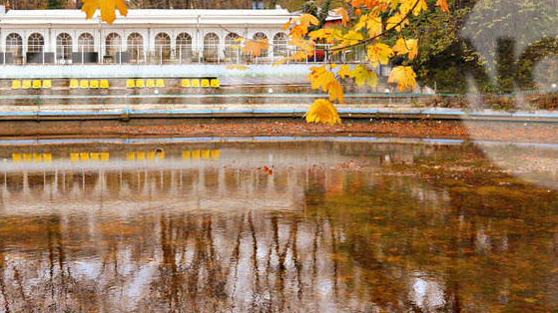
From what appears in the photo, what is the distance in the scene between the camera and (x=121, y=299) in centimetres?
637

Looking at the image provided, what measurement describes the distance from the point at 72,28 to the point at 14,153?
58.6ft

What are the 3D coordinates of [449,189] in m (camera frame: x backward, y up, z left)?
(-12.96, -0.61, -3.07)

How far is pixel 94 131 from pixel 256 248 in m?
19.3

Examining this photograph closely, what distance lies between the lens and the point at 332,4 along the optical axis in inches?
1449

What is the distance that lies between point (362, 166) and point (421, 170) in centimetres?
135

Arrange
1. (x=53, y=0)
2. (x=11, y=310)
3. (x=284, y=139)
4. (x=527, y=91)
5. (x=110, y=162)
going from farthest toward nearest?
(x=53, y=0) → (x=527, y=91) → (x=284, y=139) → (x=110, y=162) → (x=11, y=310)

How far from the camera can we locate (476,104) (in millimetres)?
29827

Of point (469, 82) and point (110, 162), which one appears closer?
point (110, 162)

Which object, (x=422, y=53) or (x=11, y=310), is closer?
(x=11, y=310)

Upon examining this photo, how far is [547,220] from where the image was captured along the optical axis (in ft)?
33.5

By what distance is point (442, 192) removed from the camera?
1258 cm

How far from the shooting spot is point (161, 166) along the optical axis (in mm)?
16229

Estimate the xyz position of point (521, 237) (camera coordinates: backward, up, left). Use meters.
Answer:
(-9.09, -1.03, -3.05)

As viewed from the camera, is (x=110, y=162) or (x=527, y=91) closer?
(x=110, y=162)

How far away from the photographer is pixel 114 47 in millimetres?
36219

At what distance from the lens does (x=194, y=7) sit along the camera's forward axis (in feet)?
163

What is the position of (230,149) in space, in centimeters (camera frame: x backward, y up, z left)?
(-2078, 22, 145)

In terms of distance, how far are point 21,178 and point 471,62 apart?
77.7 feet

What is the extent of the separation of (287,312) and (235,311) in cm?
46

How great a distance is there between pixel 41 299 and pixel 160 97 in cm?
2531

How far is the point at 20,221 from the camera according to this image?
9837 millimetres

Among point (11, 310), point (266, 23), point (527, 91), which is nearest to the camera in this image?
point (11, 310)
